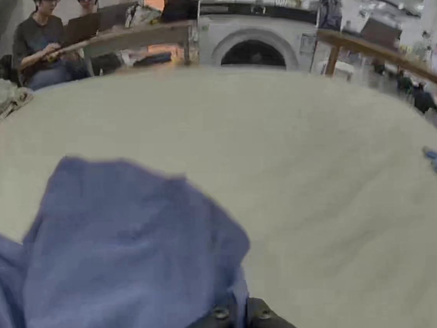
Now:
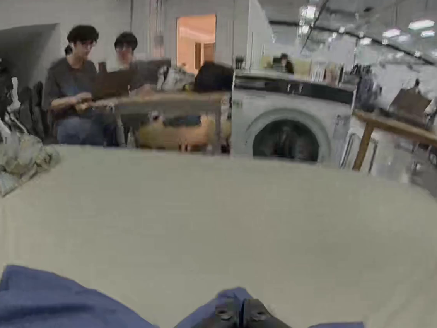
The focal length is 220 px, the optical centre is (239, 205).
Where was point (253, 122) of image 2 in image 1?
[219, 44]
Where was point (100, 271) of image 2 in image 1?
[66, 139]
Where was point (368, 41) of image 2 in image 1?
out of view
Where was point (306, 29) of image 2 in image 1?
out of view
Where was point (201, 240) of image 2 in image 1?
[161, 106]
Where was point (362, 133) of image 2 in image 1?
[329, 53]
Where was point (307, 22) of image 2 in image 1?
out of view
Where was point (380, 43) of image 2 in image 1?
out of view
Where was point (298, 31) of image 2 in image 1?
out of view
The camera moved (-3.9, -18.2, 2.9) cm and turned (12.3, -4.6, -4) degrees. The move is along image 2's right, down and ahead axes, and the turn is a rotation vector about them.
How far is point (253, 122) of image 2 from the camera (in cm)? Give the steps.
Match in image 1: (219, 44)
Lens distortion: too large to triangulate
Estimated depth ≈ 102.6 cm
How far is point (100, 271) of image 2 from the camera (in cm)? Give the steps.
Match in image 1: (66, 139)
Lens distortion: too large to triangulate
Estimated depth ≈ 32.0 cm
